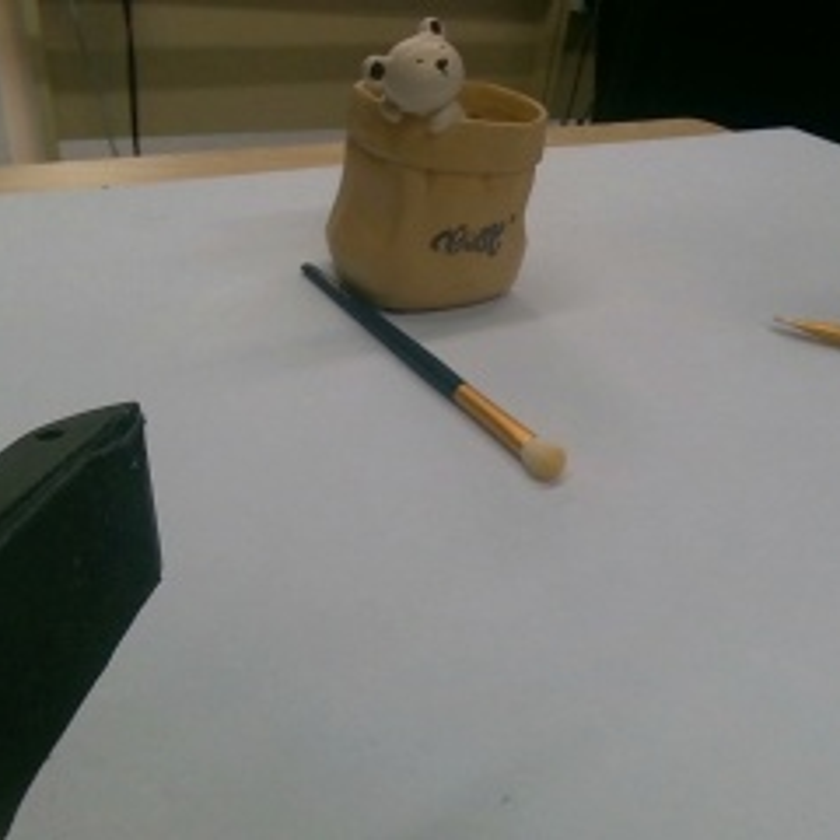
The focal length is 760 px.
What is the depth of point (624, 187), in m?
0.485
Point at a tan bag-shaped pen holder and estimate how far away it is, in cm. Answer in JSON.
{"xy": [428, 239], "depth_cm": 28.9}
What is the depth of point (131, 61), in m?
1.382
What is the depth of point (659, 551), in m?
0.216
